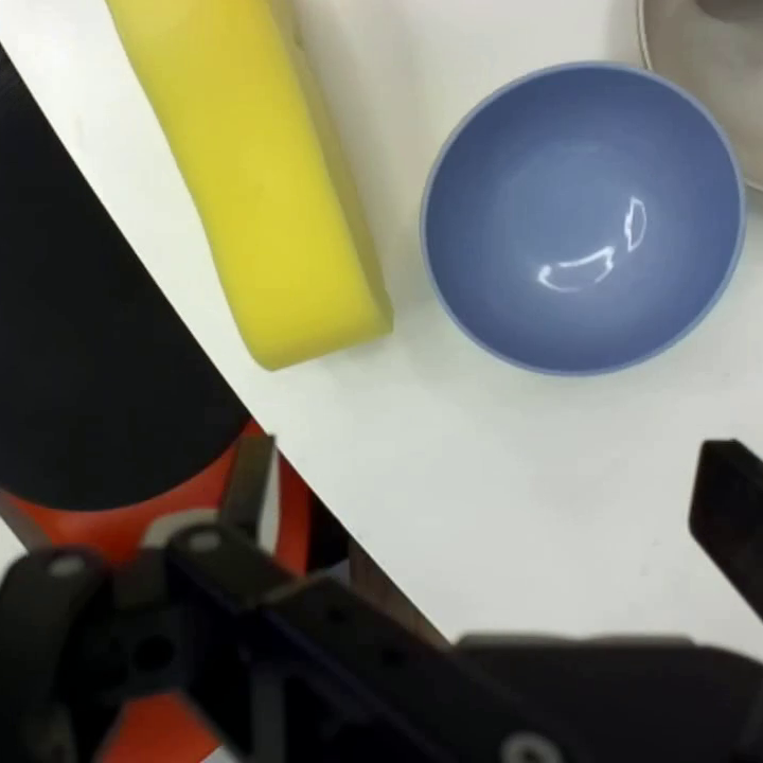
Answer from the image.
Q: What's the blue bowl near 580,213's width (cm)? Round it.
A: 15 centimetres
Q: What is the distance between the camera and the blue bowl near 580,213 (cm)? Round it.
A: 44 centimetres
